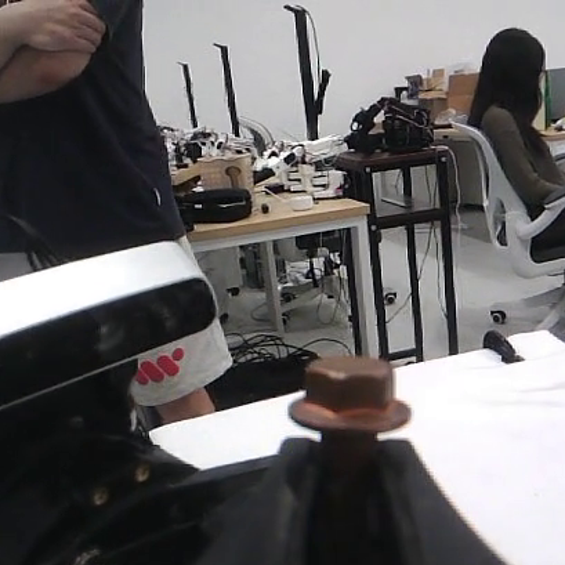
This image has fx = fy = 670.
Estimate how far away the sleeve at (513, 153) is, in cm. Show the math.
Physical span ≈ 39.3 cm
Edges: (486, 113), (544, 199)
Span in pixels = √((544 − 486)² + (199 − 113)²) = 104 px
Distance = focal length × physical span ÷ span in pixels = 670 × 39.3 ÷ 104 = 253.2 cm
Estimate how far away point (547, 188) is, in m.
2.53
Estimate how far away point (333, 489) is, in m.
0.11
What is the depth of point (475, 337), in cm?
283.7
